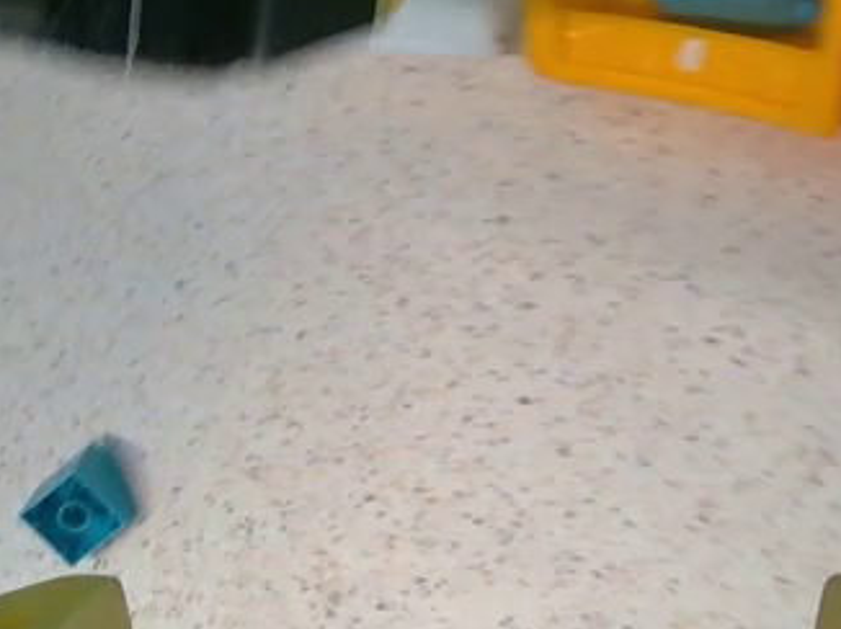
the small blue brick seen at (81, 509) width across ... 0.04 m
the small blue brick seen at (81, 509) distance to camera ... 0.41 m
